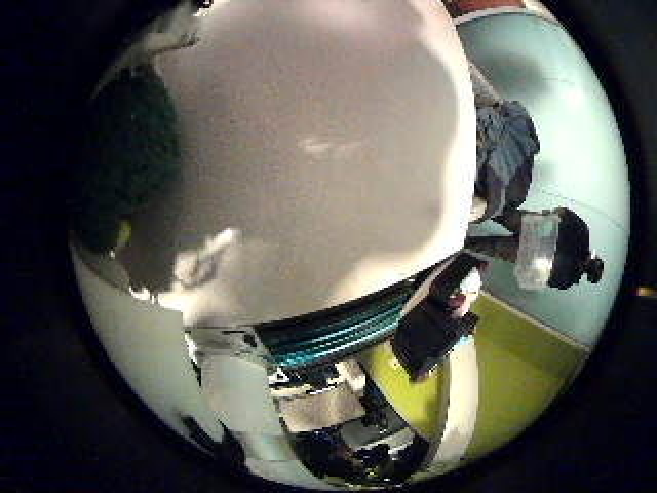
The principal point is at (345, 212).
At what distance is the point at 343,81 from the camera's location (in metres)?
0.083

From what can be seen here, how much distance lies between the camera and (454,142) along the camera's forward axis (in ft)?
0.480

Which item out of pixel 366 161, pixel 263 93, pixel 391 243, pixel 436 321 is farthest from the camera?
pixel 436 321

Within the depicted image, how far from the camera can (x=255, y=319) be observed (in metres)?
0.093

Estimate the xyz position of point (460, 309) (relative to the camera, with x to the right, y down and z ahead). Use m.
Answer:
(0.620, 0.544, 0.632)

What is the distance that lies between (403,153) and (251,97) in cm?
11.3

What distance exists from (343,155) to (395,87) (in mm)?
75

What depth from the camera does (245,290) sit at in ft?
0.283

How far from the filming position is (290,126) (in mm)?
78

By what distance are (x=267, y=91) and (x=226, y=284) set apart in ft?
0.404

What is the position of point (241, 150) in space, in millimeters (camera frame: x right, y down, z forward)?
(-58, -32, 70)

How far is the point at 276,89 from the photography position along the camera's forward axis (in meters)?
0.069

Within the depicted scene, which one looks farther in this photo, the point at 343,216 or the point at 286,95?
the point at 343,216

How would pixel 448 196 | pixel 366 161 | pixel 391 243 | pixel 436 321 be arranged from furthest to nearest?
pixel 436 321
pixel 448 196
pixel 391 243
pixel 366 161

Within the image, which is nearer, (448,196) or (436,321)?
(448,196)

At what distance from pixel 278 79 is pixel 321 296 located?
155mm

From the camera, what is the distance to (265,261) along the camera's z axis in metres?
0.089

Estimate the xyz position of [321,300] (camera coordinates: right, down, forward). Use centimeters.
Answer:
(-2.2, 7.5, 11.5)

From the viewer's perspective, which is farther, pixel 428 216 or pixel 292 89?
pixel 428 216

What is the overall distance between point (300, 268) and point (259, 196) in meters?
0.055

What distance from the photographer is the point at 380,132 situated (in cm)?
10.4

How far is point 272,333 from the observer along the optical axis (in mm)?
148

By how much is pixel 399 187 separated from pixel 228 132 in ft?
0.405
